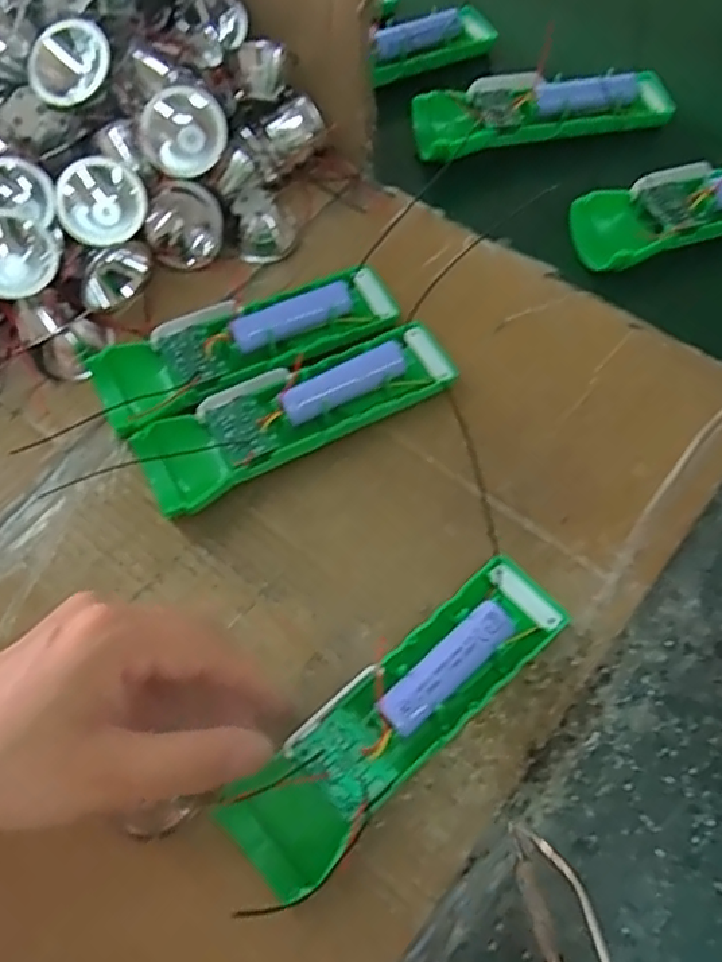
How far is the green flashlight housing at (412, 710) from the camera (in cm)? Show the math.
Edges: (531, 579), (249, 862)
Real size: about 16.4 cm
Size in pixels = sqrt((531 - 249)^2 + (862 - 579)^2) = 400 px
Focal length: about 750 px
Depth = focal length * real size / size in pixels = 750 * 16.4 / 400 = 30.7 cm
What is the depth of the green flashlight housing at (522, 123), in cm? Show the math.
Edges: (412, 132), (667, 90)
Real size: about 16.4 cm
Size in pixels = sqrt((667 - 412)^2 + (132 - 90)^2) = 258 px
Depth = focal length * real size / size in pixels = 750 * 16.4 / 258 = 47.7 cm
